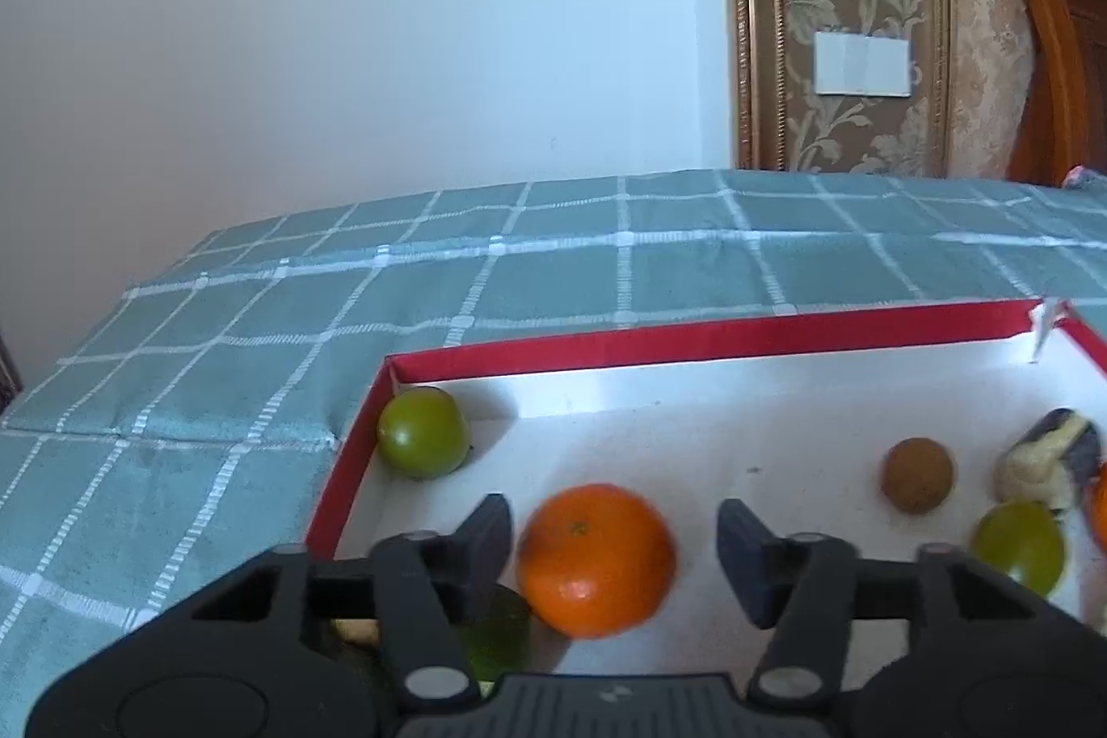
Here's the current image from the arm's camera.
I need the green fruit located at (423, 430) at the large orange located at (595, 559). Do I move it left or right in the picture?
right
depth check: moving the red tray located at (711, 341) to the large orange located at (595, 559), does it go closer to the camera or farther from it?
closer
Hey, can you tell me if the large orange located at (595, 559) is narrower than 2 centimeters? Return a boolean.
false
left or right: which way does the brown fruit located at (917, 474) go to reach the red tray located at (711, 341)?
left
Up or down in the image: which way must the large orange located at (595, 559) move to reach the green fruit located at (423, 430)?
up
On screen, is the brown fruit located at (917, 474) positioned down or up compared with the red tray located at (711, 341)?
down
